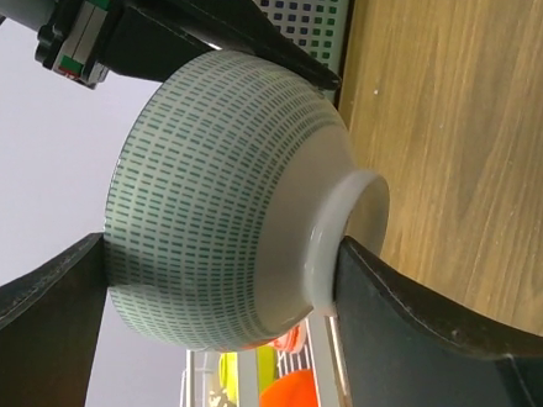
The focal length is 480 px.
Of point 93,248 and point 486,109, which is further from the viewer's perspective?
point 486,109

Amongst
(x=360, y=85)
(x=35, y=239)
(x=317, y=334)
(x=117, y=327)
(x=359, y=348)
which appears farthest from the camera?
(x=117, y=327)

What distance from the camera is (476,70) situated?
0.851ft

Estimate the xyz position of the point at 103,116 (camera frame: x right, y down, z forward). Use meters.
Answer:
(-0.246, -0.127, 0.686)

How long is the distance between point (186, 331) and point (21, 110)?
640 millimetres

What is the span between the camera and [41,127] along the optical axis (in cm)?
67.7

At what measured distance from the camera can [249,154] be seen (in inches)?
5.17

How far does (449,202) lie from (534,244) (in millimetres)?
72

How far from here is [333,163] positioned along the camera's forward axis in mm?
147

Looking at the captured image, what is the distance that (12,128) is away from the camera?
0.670m

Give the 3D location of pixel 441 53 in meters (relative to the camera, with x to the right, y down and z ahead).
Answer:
(0.104, -0.092, 0.298)

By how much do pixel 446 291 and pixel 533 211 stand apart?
0.083 m

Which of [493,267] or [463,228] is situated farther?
[463,228]

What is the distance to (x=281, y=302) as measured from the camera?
0.478ft

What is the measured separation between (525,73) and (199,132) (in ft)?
0.553

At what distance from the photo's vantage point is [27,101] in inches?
25.97

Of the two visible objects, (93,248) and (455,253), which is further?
(455,253)

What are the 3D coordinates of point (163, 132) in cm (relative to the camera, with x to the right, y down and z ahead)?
(-3.0, -1.9, 13.1)

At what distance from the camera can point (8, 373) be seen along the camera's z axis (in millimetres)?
83

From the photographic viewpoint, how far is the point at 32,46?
632mm

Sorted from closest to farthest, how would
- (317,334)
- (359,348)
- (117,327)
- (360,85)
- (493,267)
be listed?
(359,348) < (493,267) < (317,334) < (360,85) < (117,327)

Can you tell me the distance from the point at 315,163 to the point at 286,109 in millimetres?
18

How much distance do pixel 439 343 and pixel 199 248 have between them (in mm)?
74
